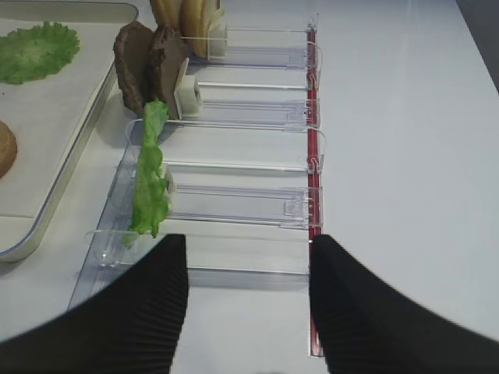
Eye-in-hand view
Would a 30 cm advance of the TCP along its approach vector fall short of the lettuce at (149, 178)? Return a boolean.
False

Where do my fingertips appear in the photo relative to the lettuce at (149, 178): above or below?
Below

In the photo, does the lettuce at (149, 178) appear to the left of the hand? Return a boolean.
True

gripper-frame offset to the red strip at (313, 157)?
6.2 cm to the right; 5.3 cm down; 24.9 cm forward

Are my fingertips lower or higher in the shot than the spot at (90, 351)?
Higher

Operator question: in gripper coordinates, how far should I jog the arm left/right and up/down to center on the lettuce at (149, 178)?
6.7 cm to the left; 2.7 cm down

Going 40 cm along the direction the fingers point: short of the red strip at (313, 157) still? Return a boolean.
False

